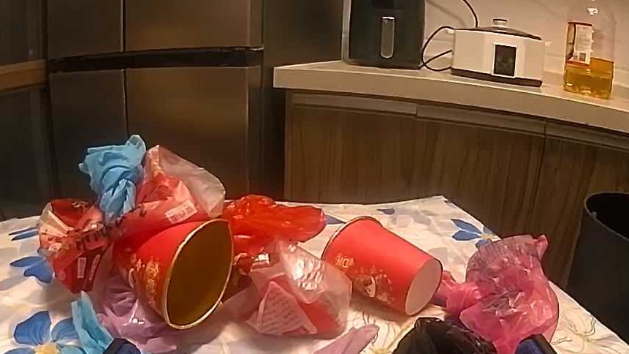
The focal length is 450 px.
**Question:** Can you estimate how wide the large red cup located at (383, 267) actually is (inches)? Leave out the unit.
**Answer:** 2.2

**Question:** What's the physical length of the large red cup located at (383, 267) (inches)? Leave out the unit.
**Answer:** 3.9

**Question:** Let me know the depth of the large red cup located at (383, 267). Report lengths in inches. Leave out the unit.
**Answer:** 14.1

